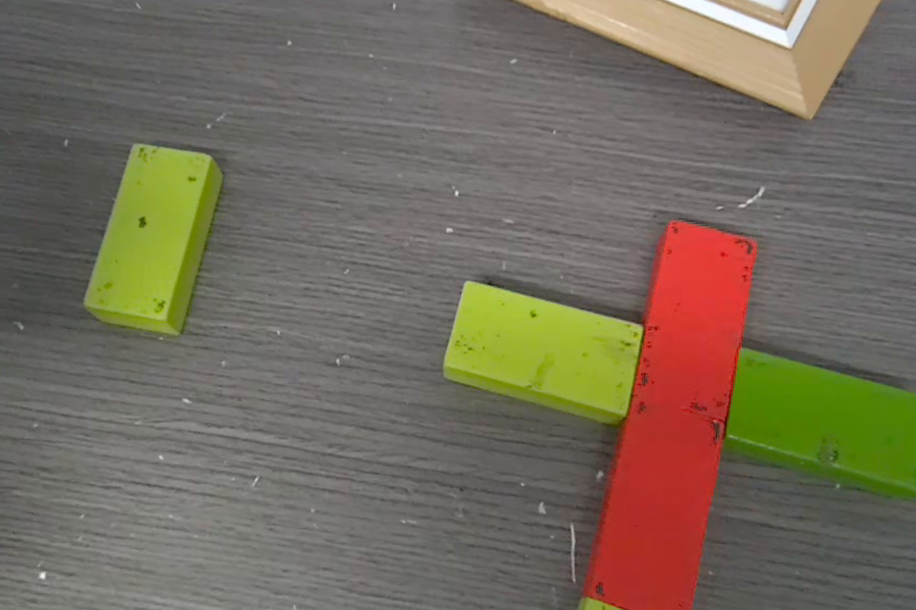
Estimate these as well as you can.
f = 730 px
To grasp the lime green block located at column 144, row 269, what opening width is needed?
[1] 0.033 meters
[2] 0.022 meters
[1] 0.033 meters
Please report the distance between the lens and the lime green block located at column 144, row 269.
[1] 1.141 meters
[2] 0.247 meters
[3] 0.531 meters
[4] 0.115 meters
[2] 0.247 meters
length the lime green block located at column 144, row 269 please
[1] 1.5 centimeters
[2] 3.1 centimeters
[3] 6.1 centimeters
[3] 6.1 centimeters
